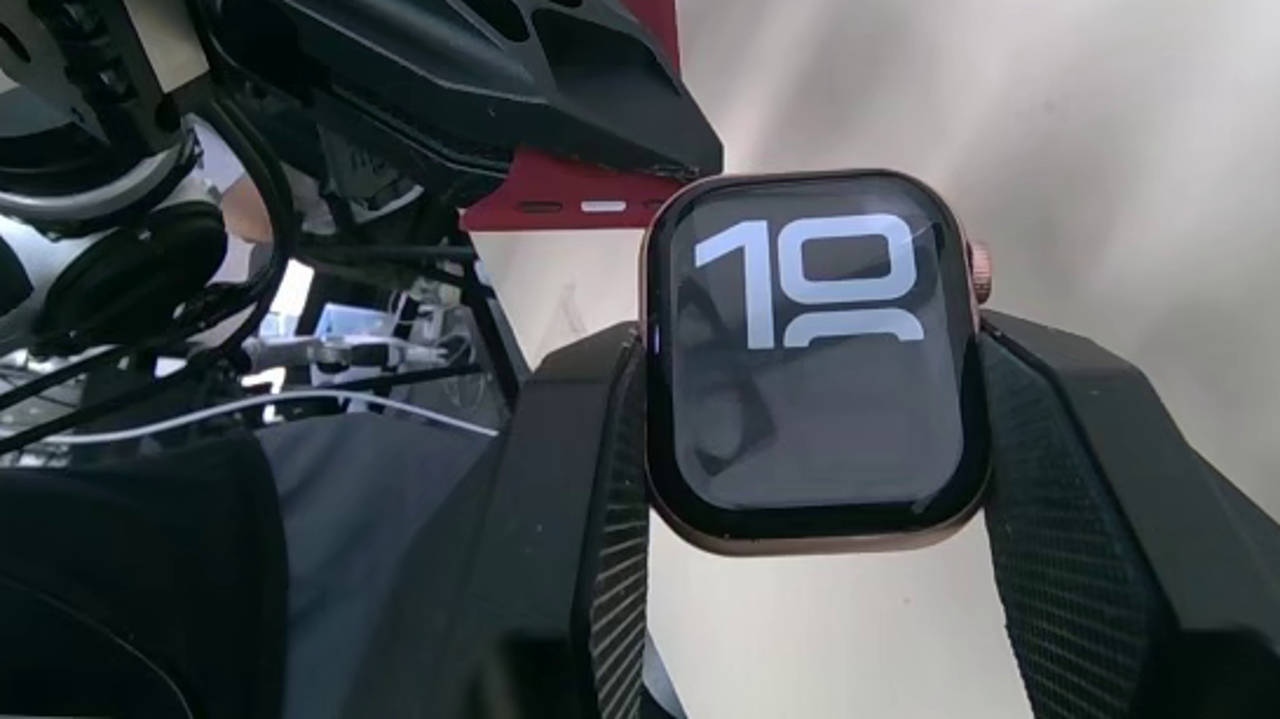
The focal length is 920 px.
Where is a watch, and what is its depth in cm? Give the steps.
Pixel: (816, 364)
Endpoints: (810, 174), (822, 553)
Size in the image = √((822 − 810)² + (553 − 174)²) = 379 px
True size ≈ 4.0 cm
Distance from the camera = focal length × true size ÷ size in the image = 920 × 4.0 ÷ 379 = 9.7 cm
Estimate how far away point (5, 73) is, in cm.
12.8
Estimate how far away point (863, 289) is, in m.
0.10
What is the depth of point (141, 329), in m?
0.30
